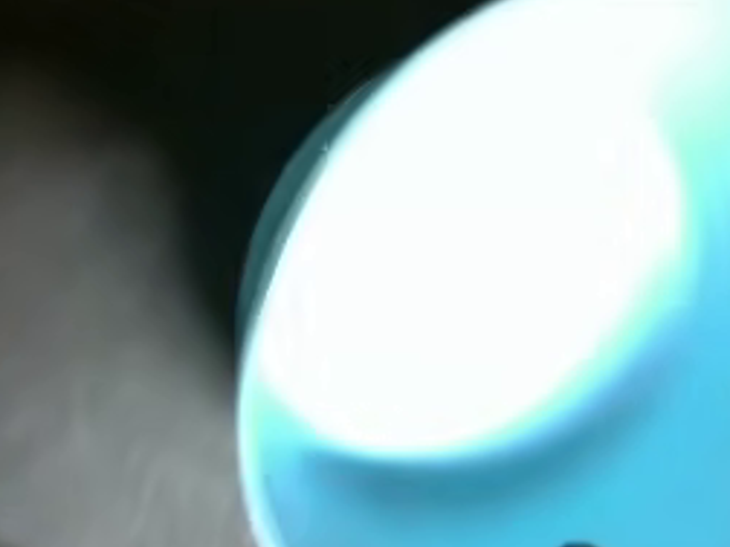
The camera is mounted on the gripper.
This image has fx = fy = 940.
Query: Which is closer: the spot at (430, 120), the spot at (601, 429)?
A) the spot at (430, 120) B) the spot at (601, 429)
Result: A
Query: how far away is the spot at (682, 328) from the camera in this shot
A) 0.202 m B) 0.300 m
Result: A
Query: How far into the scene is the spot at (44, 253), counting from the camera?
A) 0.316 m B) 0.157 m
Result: B
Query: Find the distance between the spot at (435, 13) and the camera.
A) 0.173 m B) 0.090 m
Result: A
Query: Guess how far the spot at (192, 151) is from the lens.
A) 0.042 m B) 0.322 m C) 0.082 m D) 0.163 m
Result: D
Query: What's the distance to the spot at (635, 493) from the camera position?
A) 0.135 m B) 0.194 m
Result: B
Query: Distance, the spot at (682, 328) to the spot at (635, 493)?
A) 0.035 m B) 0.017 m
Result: A
